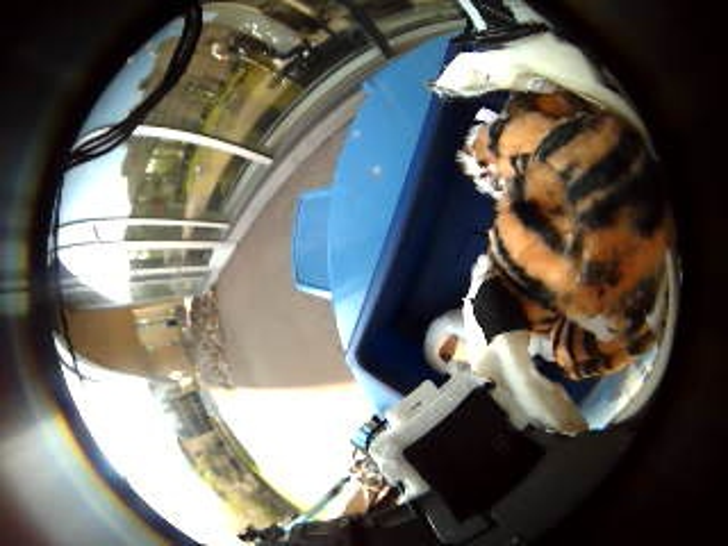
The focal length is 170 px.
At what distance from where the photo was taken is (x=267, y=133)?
3.757 feet

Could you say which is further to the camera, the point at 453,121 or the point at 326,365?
the point at 326,365

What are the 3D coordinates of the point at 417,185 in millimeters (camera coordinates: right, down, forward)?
(41, -63, 120)

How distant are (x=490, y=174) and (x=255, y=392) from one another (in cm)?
385.4

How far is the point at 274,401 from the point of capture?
202.5cm

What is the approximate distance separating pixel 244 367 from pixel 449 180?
12.313ft

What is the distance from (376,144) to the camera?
0.783 feet

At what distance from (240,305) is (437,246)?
9.538 feet

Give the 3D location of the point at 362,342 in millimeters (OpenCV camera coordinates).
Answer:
(0, 70, 158)

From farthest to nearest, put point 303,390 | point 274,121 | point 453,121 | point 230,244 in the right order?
point 230,244 → point 303,390 → point 274,121 → point 453,121

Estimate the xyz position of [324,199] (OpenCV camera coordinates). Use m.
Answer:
(-0.168, -0.303, 0.708)

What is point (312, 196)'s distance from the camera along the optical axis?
732mm

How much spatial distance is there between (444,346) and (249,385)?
12.891 ft

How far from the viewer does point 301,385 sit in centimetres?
159.9

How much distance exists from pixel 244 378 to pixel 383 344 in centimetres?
395.5

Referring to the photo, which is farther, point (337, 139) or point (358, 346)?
point (337, 139)

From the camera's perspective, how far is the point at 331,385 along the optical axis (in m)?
1.369

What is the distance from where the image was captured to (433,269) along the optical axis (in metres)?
0.198

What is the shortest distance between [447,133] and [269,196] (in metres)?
1.932

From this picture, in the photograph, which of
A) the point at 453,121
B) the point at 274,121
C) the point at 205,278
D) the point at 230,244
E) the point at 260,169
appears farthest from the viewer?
the point at 205,278

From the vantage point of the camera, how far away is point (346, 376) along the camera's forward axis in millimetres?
1270

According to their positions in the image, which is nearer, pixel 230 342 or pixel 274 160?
pixel 274 160

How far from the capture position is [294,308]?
1536 mm
